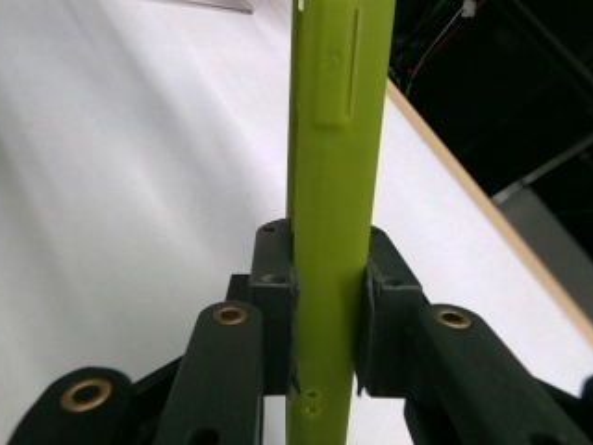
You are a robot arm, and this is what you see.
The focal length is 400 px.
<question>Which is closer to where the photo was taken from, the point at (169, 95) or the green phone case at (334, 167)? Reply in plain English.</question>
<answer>For the point at (169, 95) versus the green phone case at (334, 167), closer to the camera is the green phone case at (334, 167).</answer>
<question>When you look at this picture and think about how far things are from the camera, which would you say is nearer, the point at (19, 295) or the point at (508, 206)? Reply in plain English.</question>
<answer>Out of the point at (19, 295) and the point at (508, 206), closest to the camera is the point at (19, 295).</answer>
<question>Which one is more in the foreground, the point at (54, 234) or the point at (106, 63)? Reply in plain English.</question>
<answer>In the comparison between the point at (54, 234) and the point at (106, 63), the closer to the camera is the point at (54, 234).</answer>
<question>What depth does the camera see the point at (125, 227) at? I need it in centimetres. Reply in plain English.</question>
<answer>The point at (125, 227) lies at roughly 16 cm from the camera.</answer>
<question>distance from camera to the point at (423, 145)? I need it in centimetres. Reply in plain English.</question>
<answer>The camera is separated from the point at (423, 145) by 39 cm.</answer>
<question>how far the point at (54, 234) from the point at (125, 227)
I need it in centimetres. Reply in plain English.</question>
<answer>The distance separating the point at (54, 234) and the point at (125, 227) is roughly 3 cm.</answer>
